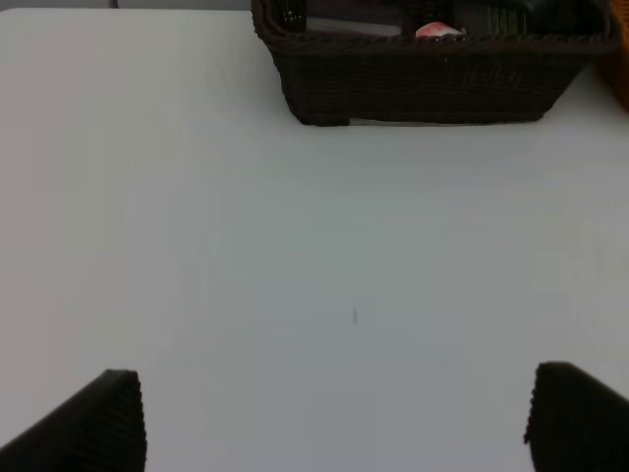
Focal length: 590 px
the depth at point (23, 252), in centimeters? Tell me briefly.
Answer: The z-distance from the camera to point (23, 252) is 42.9 centimetres.
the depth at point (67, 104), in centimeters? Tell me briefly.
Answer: The z-distance from the camera to point (67, 104) is 52.1 centimetres.
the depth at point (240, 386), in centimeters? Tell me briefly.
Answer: The z-distance from the camera to point (240, 386) is 37.8 centimetres.
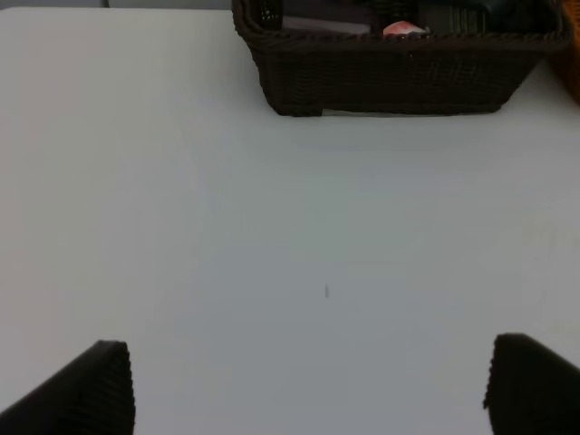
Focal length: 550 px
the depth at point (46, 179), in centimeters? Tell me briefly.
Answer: The z-distance from the camera to point (46, 179) is 46.1 centimetres.
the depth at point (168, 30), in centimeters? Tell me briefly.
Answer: The z-distance from the camera to point (168, 30) is 59.0 centimetres.
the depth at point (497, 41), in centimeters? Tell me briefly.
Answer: The z-distance from the camera to point (497, 41) is 45.0 centimetres.
